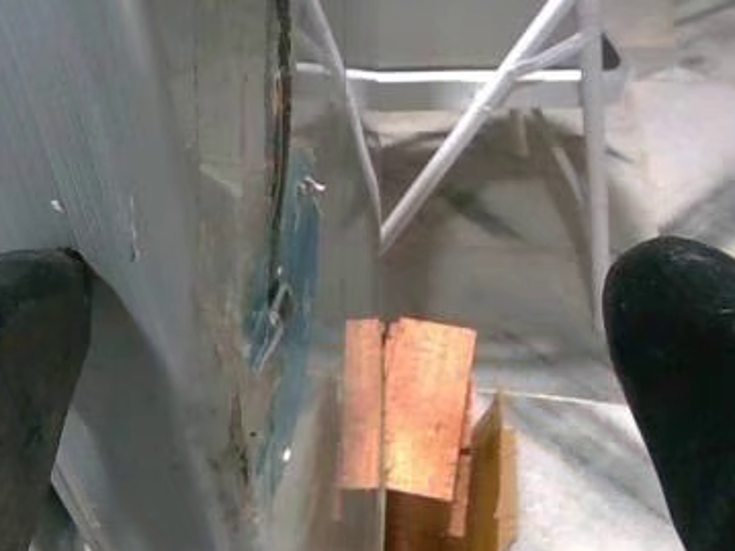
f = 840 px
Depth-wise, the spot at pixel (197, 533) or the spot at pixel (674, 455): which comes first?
the spot at pixel (674, 455)
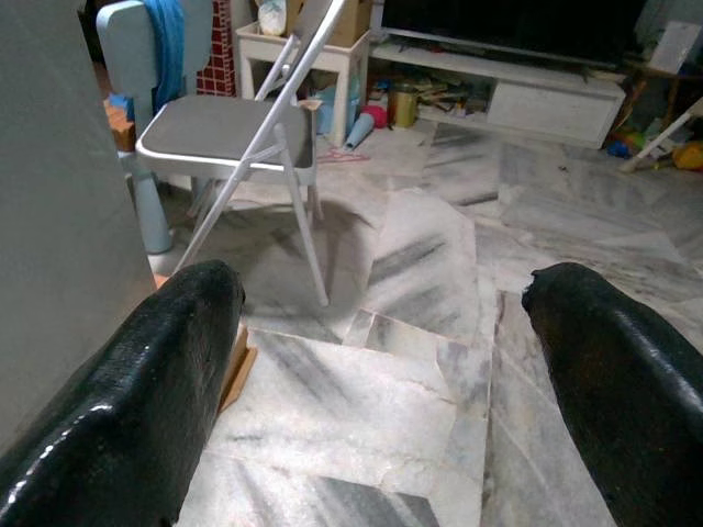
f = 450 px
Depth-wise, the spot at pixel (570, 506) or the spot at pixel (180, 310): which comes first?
the spot at pixel (180, 310)
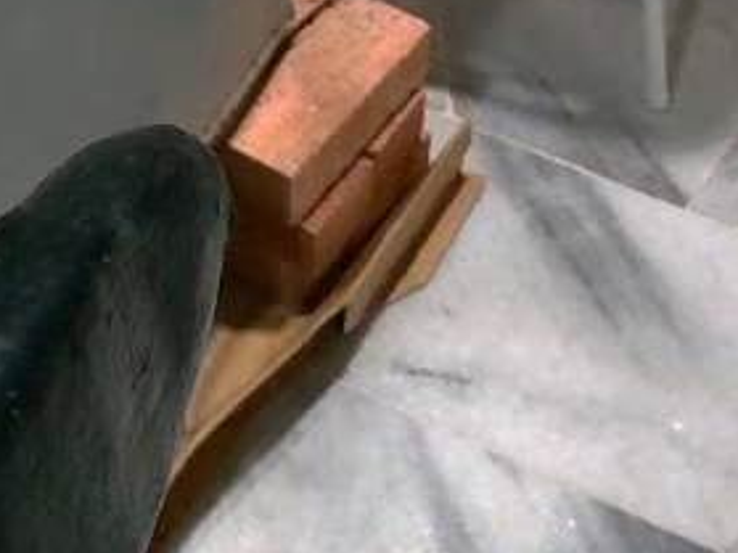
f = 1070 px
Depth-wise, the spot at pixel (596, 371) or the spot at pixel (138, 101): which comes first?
the spot at pixel (138, 101)
